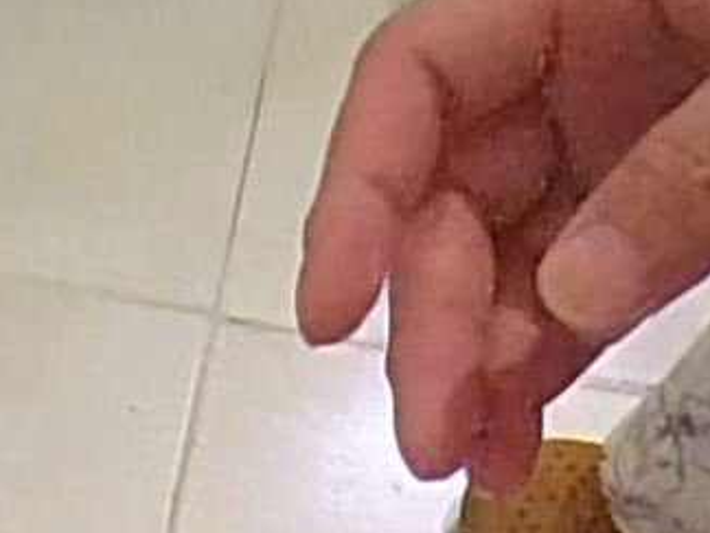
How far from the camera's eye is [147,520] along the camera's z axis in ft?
2.644

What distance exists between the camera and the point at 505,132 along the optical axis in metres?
0.254

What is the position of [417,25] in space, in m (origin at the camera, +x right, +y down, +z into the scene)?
(0.009, -0.038, 0.242)

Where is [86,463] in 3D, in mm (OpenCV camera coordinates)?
(-145, 107, 807)

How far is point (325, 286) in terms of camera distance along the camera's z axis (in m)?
0.236

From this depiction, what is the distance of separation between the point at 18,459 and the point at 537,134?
23.28 inches

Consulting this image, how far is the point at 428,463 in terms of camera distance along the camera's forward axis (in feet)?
0.801

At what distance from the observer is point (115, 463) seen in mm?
812

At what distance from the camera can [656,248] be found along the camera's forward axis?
0.219 metres

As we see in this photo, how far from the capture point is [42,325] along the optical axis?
2.680ft

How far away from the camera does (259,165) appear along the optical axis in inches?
36.63

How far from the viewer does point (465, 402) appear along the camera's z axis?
24.7 cm

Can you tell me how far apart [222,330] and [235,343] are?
0.014m

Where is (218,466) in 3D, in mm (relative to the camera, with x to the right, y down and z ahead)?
(-71, 103, 776)

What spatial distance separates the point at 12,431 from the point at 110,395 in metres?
0.057
